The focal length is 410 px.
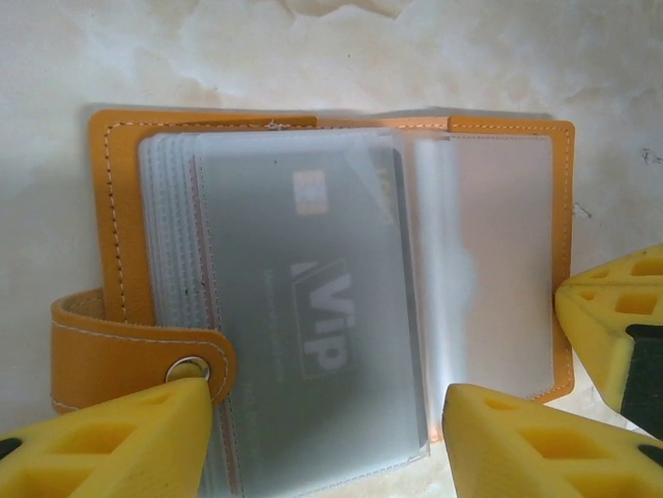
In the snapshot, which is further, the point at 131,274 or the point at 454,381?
the point at 454,381

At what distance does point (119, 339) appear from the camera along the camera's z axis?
8.3 cm

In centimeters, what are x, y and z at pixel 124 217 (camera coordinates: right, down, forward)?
(-4.7, -0.8, 9.5)

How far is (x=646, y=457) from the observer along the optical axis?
0.199 feet

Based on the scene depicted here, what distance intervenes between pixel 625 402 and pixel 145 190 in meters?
0.15

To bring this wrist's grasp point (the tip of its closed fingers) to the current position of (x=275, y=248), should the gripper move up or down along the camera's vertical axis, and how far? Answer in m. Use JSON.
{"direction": "up", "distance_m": 0.035}

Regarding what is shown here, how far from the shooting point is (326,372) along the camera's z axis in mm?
105

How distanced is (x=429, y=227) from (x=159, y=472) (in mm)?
91

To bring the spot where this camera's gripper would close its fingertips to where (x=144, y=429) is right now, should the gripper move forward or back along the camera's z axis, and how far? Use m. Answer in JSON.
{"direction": "back", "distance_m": 0.026}

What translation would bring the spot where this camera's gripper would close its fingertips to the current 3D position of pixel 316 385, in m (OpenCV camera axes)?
(-0.003, 0.000, 0.010)

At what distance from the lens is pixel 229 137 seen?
97mm

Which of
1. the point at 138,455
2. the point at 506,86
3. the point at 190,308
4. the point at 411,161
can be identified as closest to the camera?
the point at 138,455

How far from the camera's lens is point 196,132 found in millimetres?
104

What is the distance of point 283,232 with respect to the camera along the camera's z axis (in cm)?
10.1

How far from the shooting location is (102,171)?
0.10 metres

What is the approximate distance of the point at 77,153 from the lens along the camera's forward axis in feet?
0.32

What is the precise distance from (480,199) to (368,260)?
49 millimetres

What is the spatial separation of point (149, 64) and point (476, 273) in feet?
0.37

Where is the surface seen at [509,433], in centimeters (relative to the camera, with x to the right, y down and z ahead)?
(3.1, 3.0, 6.7)

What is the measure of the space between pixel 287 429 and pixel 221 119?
0.268ft

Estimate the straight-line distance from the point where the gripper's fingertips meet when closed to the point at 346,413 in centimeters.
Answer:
1.7

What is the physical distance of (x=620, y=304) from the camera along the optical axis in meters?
0.13

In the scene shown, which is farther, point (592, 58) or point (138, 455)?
point (592, 58)

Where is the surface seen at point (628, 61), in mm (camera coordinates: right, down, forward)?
(130, -81, 172)

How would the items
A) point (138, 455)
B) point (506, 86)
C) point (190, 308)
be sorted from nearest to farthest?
1. point (138, 455)
2. point (190, 308)
3. point (506, 86)

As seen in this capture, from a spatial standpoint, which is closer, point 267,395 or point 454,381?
point 267,395

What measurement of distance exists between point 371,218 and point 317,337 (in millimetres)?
34
